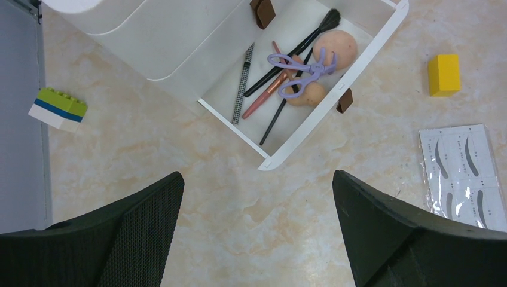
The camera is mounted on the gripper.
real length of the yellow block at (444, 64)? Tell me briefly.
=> Around 5.5cm, longest side.
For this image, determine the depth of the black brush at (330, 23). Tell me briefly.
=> I'd say 36.3cm.
